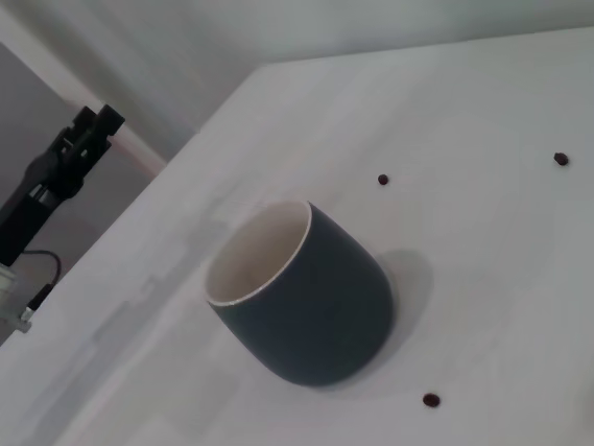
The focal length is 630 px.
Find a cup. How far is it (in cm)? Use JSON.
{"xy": [302, 299], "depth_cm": 33.9}
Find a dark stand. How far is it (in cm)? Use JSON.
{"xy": [57, 172], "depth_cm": 51.7}
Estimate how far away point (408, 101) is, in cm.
54.7
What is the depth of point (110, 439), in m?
0.49
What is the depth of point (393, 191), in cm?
47.5
